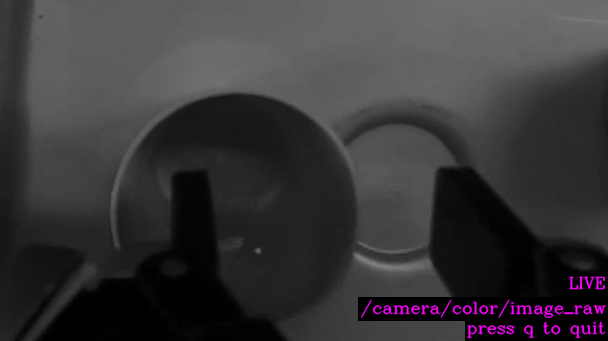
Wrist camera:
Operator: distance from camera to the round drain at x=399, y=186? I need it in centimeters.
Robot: ~21.8 cm
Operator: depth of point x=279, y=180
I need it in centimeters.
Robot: ~20.3 cm
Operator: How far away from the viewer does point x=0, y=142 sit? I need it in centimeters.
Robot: ~19.4 cm
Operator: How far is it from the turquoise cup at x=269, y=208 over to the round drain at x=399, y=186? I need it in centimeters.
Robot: ~3.5 cm
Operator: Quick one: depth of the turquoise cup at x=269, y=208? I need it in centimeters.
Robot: ~20.5 cm
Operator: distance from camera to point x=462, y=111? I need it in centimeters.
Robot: ~21.8 cm
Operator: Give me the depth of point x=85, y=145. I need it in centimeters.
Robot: ~20.1 cm
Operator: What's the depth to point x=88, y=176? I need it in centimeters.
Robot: ~20.2 cm
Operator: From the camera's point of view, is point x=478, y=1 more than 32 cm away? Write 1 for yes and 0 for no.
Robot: 0
